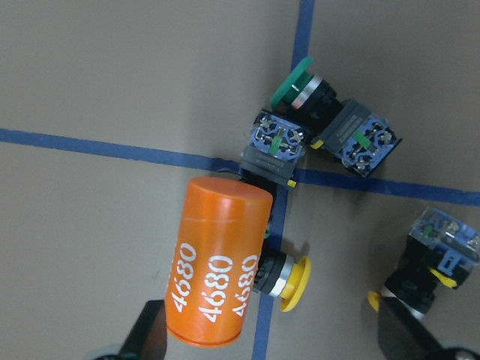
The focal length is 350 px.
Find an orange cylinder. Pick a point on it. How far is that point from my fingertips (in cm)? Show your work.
Where the fingertips would meet: at (269, 306), depth ~ 16.0 cm
Orange cylinder: at (226, 215), depth ~ 17.0 cm
Ahead = object depth - fingertip depth = 17.0 - 16.0 = 1.0 cm
Right of the fingertips ~ -2.0 cm
Down from the fingertips ~ -4.1 cm
Distance = sqrt(ahead**2 + right**2 + down**2) = sqrt(1.0**2 + (-2.0)**2 + (-4.1)**2) = 4.7 cm
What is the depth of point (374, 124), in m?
0.21
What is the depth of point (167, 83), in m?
0.24
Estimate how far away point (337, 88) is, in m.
0.23
